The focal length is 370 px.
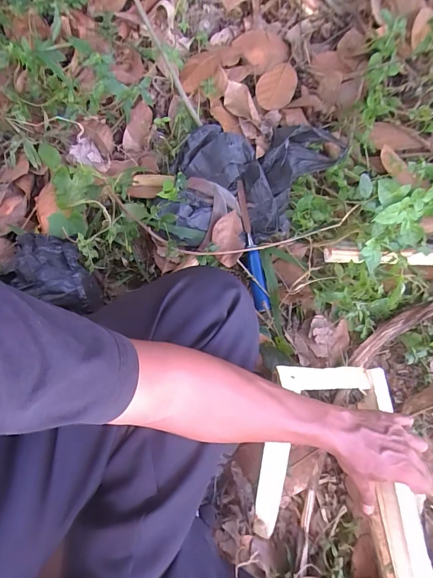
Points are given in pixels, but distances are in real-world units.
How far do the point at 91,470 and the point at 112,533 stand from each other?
2.55 inches

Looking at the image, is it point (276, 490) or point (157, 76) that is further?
point (157, 76)

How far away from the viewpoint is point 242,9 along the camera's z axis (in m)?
0.726

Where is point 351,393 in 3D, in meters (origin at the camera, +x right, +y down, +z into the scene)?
(0.203, 0.157, 0.561)

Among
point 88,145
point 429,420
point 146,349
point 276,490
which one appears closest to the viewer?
point 146,349

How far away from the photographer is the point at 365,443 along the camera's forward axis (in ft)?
1.422

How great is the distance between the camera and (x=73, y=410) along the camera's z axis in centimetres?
25.3

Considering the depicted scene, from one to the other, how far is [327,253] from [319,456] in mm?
305

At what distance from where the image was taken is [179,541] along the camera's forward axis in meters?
0.390

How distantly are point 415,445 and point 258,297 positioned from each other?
0.941ft

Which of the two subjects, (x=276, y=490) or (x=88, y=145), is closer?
(x=276, y=490)

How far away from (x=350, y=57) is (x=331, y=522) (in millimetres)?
786

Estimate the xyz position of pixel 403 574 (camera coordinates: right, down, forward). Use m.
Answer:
(0.222, 0.338, 0.443)

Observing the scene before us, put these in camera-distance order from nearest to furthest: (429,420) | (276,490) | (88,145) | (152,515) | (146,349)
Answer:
(146,349)
(152,515)
(276,490)
(429,420)
(88,145)

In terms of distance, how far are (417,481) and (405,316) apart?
0.766 feet

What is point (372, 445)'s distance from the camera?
434 mm

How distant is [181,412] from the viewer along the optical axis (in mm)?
325

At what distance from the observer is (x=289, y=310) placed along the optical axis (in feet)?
1.915

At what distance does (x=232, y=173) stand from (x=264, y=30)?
0.334m

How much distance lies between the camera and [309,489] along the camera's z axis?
0.495 metres

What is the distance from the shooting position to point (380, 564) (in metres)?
0.463

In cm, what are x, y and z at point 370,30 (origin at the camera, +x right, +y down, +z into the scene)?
(30.4, -50.8, 73.4)
